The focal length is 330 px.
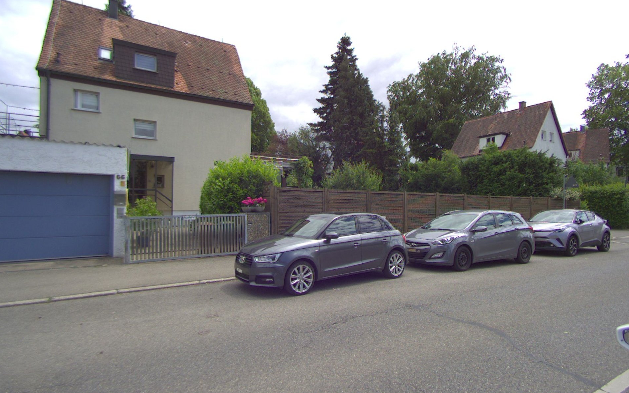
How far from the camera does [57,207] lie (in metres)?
8.53

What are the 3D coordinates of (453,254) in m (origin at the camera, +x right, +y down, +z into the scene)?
(3.37, 1.34, 7.87)

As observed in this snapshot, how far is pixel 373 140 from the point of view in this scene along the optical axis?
106 feet

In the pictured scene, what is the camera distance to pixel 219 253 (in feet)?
30.3

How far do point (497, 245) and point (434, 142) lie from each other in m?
45.1

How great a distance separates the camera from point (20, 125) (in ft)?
44.8

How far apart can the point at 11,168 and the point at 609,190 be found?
33.2 meters

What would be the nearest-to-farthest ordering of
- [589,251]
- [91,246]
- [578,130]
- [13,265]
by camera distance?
[13,265], [91,246], [589,251], [578,130]

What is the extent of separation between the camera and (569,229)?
10.9m

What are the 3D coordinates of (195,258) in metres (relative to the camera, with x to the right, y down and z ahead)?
(-3.25, 1.63, 8.93)

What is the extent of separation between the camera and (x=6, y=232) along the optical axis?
26.4ft

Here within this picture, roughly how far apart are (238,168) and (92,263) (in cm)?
484

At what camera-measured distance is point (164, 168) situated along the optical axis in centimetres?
1626

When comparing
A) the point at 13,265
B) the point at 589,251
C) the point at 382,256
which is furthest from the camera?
the point at 589,251

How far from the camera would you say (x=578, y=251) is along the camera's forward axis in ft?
35.5

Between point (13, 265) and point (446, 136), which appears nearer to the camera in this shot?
point (13, 265)

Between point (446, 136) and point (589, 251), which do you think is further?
point (446, 136)

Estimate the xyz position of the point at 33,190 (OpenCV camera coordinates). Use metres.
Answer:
(-7.10, -0.14, 8.29)

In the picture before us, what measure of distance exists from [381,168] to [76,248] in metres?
26.9

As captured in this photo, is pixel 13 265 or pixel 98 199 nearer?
pixel 13 265

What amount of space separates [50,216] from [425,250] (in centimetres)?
960

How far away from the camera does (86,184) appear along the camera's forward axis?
8.87 m

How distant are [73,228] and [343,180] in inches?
409
